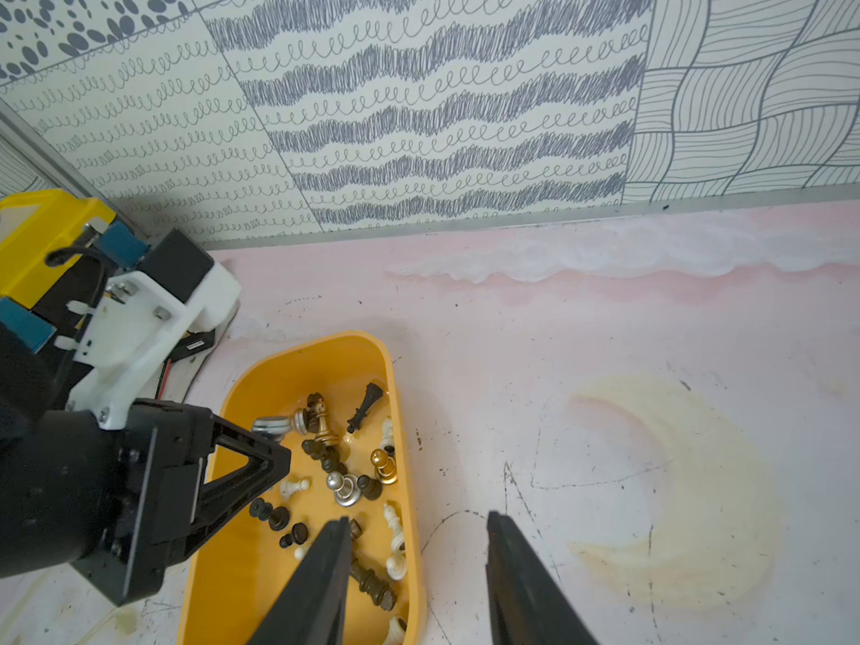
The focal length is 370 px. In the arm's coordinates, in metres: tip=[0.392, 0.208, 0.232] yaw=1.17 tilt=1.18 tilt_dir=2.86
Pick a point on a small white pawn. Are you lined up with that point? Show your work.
Small white pawn: pixel (390, 511)
Going straight down, the gripper lands at: (498, 614)
Offset right in the image ≈ -0.077 m
Offset up in the image ≈ 0.063 m
Image right, in the arm's axes = (cos(yaw), sin(yaw)) = (cos(1.17), sin(1.17)) = (0.390, 0.921)
Image up, in the arm's axes = (-sin(yaw), cos(yaw)) = (-0.921, 0.390)
Move = offset right × image right + offset up × image up = -0.077 × (0.390, 0.921) + 0.063 × (-0.921, 0.390) = (-0.088, -0.046) m
Goal = tip + move = (0.392, 0.208) + (-0.088, -0.046) = (0.304, 0.162) m
Distance to move = √((-0.088)² + (-0.046)²) = 0.099 m
Lined up (within 0.02 m)? 0.099 ≥ 0.02, so no
